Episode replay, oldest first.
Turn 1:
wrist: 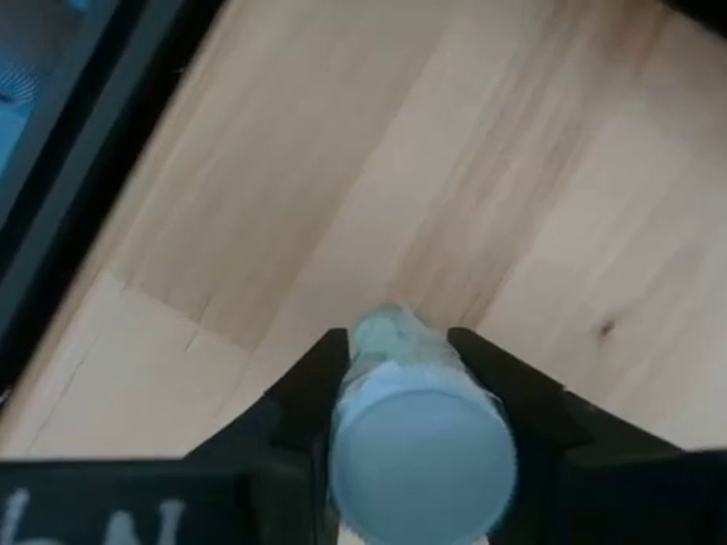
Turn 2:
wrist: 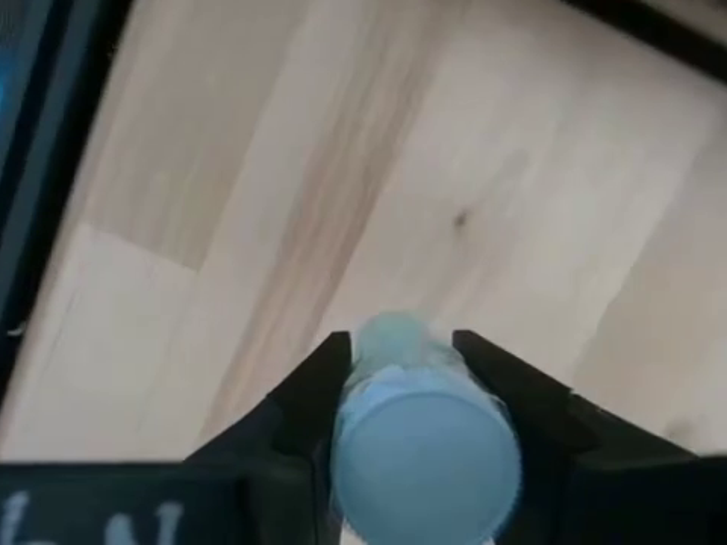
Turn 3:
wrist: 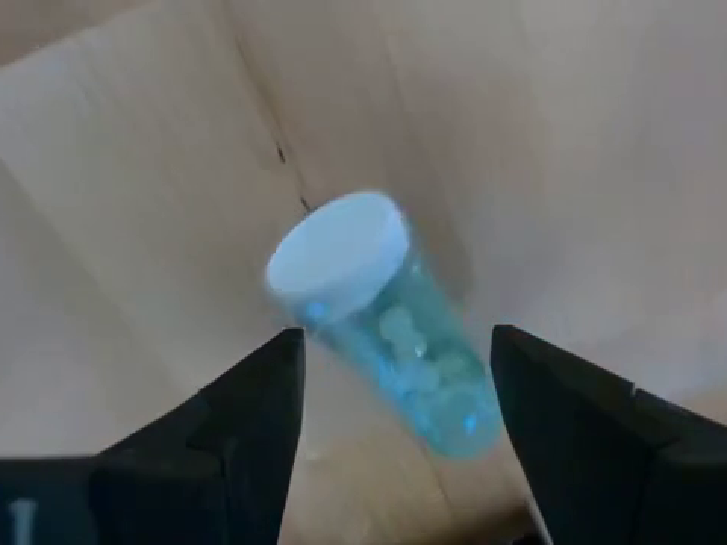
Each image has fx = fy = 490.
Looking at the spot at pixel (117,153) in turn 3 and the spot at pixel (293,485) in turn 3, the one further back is the spot at pixel (293,485) in turn 3.
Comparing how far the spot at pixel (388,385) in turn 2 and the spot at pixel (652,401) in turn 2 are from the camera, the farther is the spot at pixel (652,401) in turn 2.
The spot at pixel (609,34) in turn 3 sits 8.9 cm from the camera.
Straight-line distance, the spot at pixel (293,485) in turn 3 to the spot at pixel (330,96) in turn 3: 10.6 cm.
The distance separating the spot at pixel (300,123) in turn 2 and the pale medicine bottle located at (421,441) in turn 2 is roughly 12.2 cm.
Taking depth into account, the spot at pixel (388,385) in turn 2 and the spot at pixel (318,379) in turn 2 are 1.5 cm apart.
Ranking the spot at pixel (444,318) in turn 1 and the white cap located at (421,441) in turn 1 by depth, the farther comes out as the spot at pixel (444,318) in turn 1.
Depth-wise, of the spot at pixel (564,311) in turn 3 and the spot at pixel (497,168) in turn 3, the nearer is the spot at pixel (497,168) in turn 3.
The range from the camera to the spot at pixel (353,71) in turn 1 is 12.2 cm.
